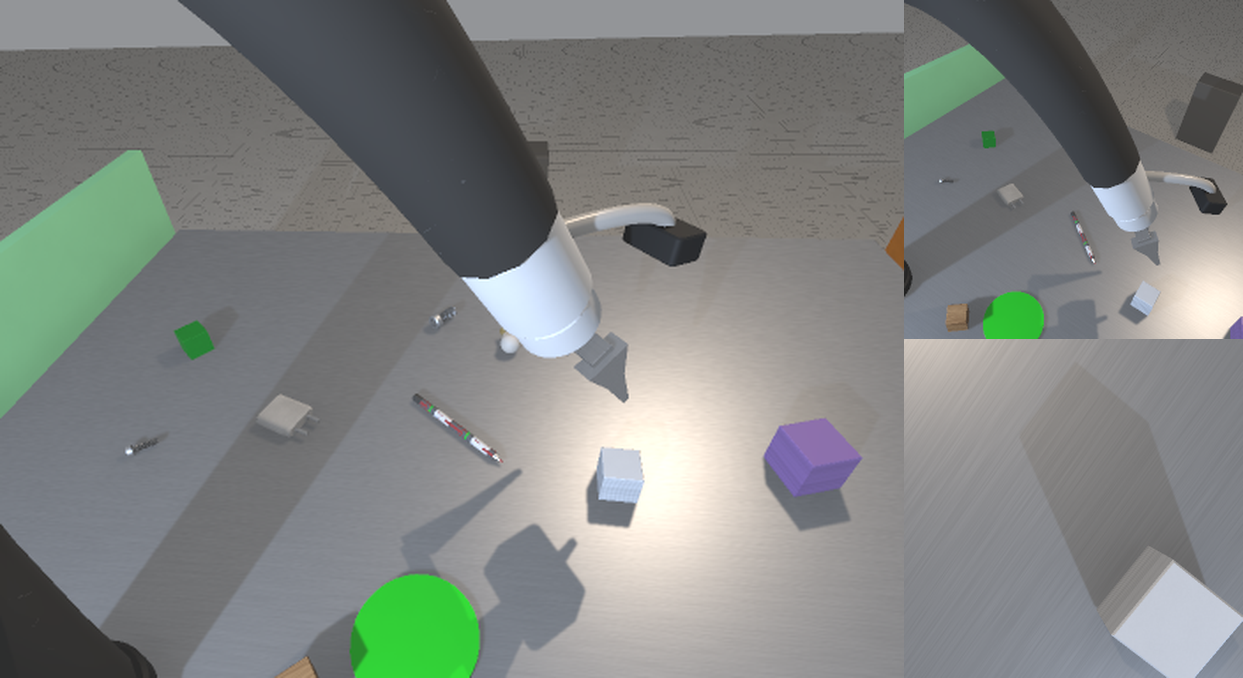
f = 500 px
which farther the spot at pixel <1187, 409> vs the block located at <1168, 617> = spot at pixel <1187, 409>
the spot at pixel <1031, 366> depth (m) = 0.193
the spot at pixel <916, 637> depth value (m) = 0.196
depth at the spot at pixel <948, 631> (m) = 0.197
